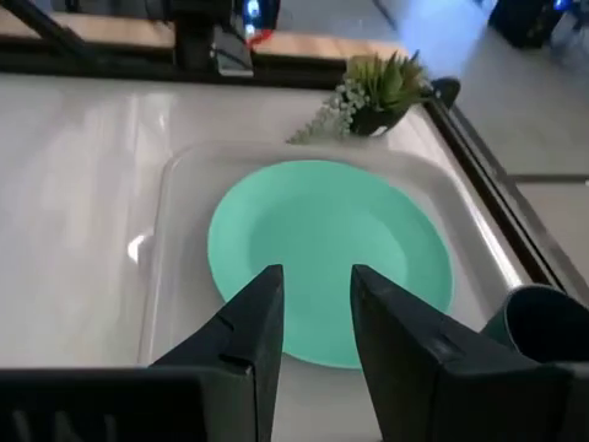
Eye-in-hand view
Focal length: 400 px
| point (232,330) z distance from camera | 69 millimeters. |
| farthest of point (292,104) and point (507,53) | Point (507,53). |
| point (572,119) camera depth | 2470 millimeters. |
